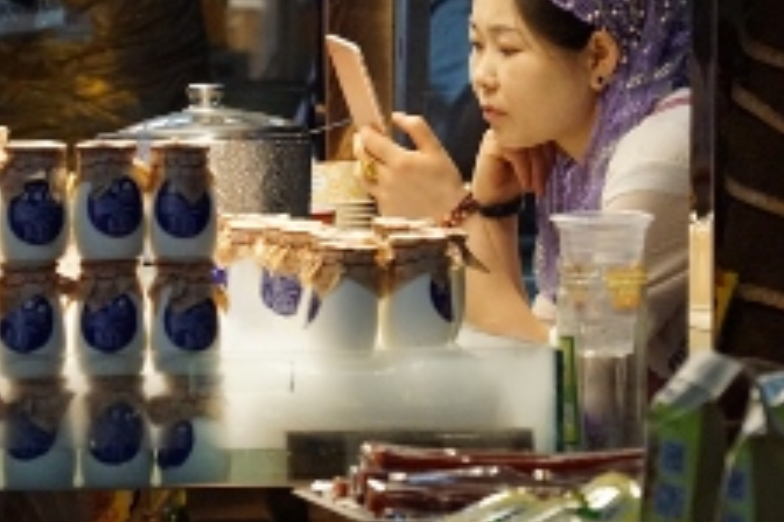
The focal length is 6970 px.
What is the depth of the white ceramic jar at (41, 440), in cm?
635.0
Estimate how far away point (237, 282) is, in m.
6.46
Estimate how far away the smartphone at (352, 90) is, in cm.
670.0
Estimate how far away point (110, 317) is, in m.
6.37
